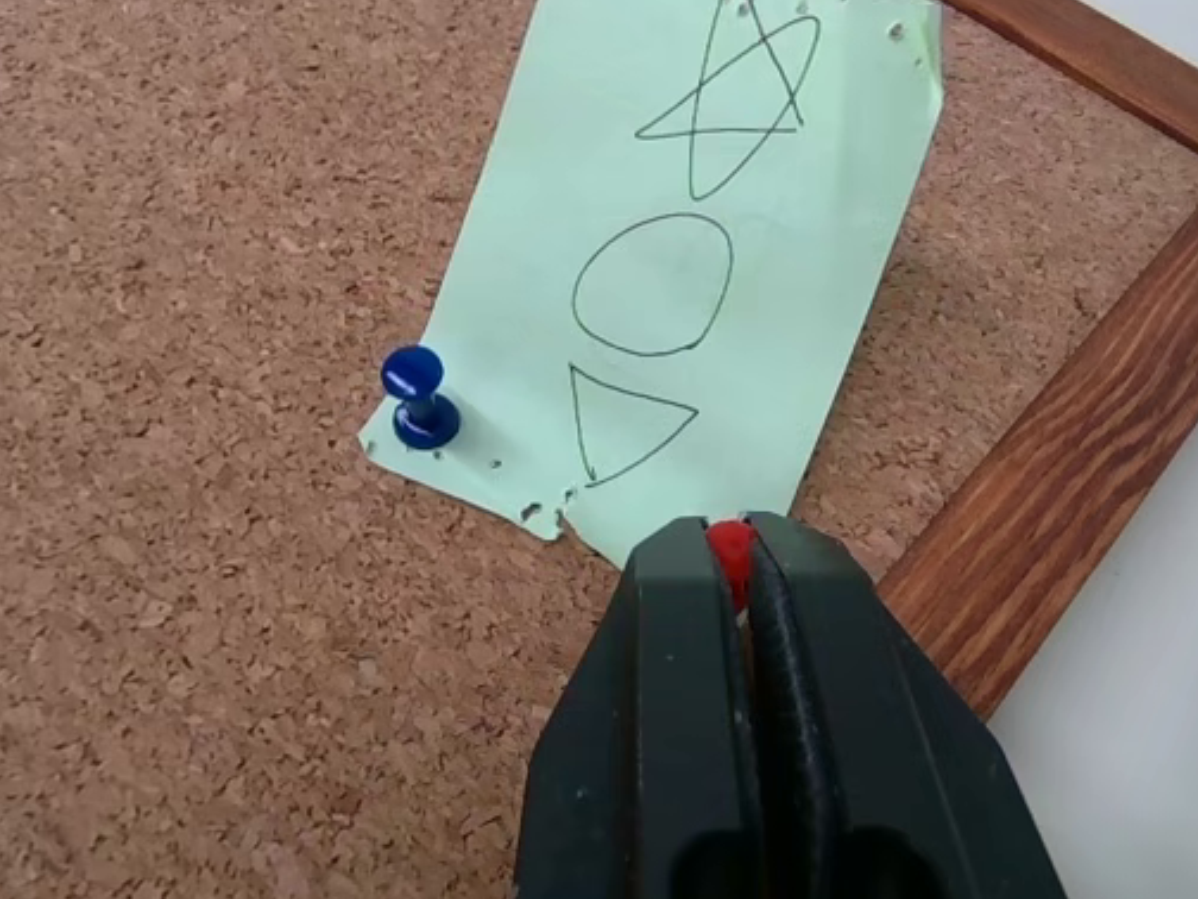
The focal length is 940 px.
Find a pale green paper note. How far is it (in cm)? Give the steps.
Position in the image: (661, 277)
Edges: (486, 164), (864, 315)
Span in the image = sqrt((864 - 486)**2 + (315 - 164)**2) = 407 px
Actual span ~ 5.1 cm
Distance = focal length * actual span / span in the image = 940 * 5.1 / 407 = 11.8 cm
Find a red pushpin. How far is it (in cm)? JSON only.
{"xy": [730, 538], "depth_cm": 9.4}
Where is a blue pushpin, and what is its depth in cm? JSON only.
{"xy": [414, 372], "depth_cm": 10.2}
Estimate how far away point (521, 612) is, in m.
0.10
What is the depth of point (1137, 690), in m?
0.12
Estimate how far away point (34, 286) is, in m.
0.12
